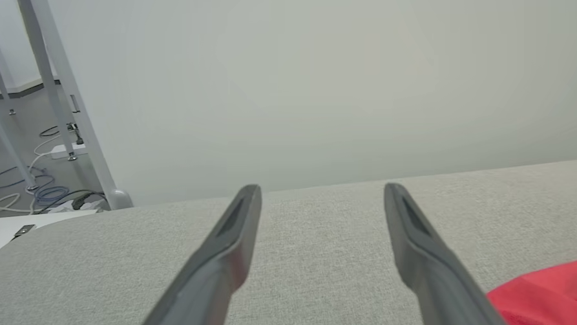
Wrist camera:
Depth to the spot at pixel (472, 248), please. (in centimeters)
30.7
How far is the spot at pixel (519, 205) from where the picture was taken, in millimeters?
370
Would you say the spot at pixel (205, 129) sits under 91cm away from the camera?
Yes
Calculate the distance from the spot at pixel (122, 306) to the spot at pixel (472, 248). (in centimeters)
34.2
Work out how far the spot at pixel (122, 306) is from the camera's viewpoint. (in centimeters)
28.6
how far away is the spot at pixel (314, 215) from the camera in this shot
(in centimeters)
38.5
